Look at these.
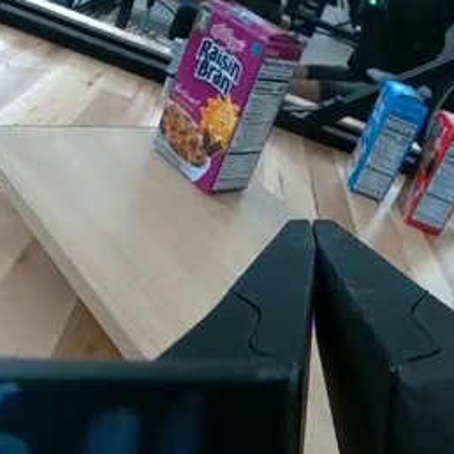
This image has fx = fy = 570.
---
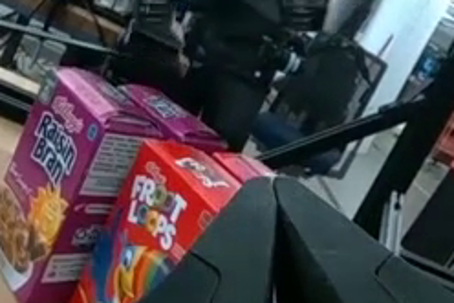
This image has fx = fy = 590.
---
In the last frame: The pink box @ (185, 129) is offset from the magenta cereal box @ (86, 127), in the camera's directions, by 5.1 centimetres right, 0.3 centimetres down and 4.2 centimetres forward.
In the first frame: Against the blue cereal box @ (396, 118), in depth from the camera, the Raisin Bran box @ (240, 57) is closer.
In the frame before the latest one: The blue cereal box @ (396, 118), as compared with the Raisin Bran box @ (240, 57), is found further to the right in the image.
